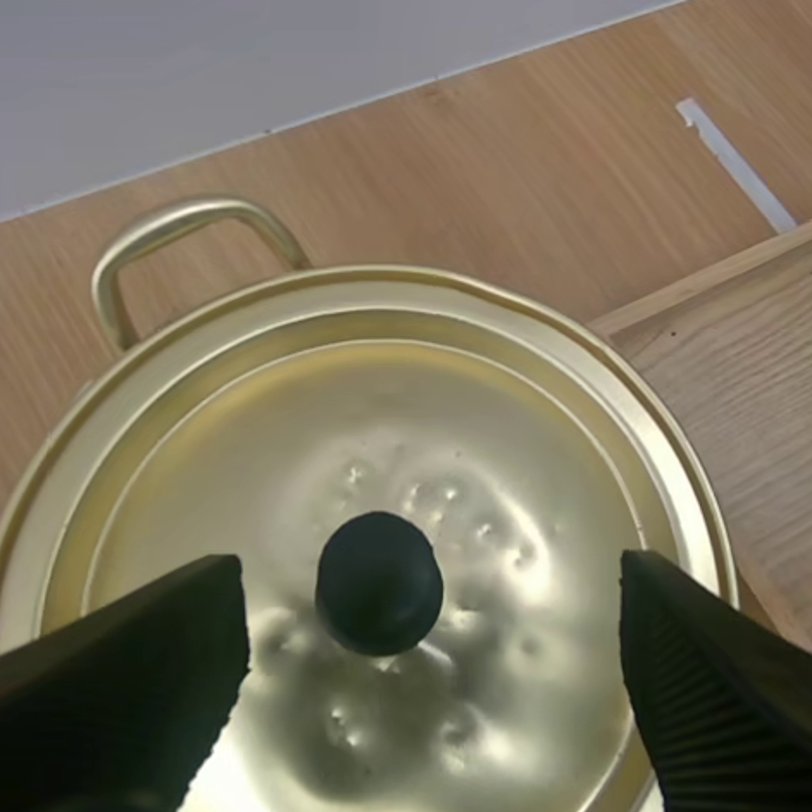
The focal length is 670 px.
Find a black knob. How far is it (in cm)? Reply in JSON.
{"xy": [380, 581], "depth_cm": 12.9}
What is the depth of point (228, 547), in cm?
15.4
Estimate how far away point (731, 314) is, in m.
0.273
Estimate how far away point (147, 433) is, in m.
0.160
